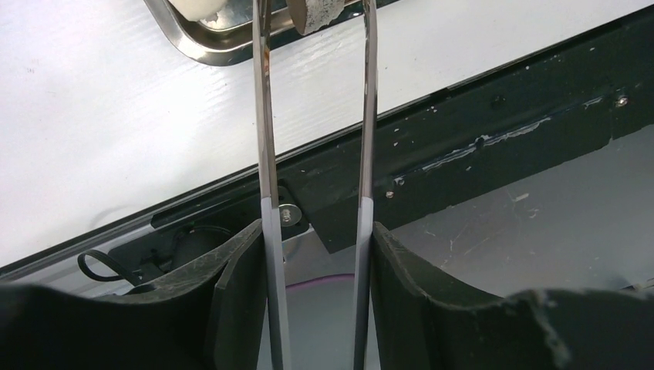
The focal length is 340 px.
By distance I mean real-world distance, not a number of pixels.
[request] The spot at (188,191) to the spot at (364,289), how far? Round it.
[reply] My estimate is 0.24 meters.
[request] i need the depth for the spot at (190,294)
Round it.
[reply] Its depth is about 0.07 meters.
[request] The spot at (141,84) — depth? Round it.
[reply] Its depth is about 0.24 meters.
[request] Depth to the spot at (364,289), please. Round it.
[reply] Looks like 0.12 meters.
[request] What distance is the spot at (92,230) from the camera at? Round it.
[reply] Close to 0.32 meters.
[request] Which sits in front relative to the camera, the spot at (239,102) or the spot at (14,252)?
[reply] The spot at (239,102) is nearer.
